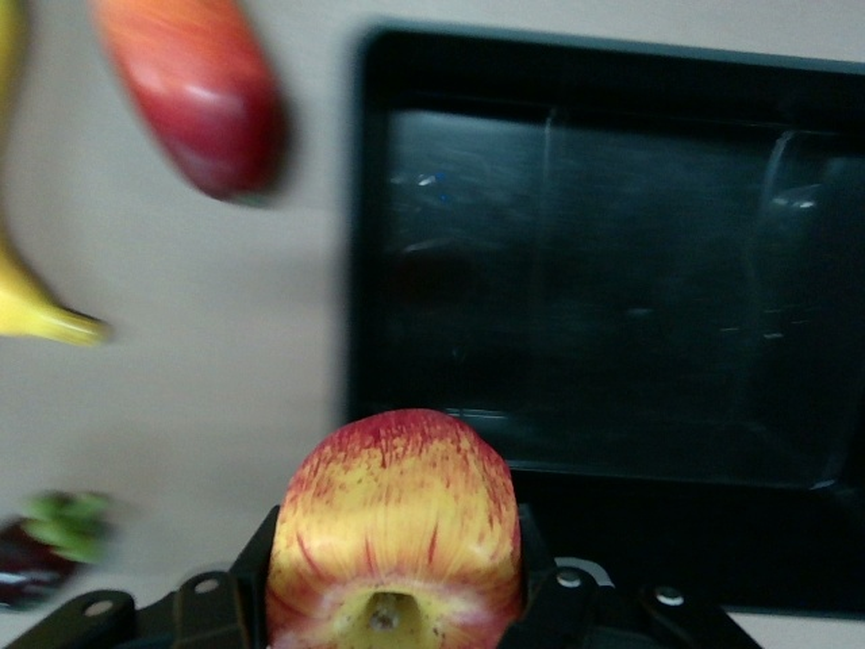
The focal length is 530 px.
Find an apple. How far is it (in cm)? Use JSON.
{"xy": [395, 553], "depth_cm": 12.1}
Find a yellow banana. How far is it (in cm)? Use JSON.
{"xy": [31, 311], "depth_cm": 28.8}
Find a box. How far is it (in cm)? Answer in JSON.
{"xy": [608, 246], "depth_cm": 29.9}
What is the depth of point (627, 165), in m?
0.284
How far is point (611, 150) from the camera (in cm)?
28.2
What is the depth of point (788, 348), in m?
0.318
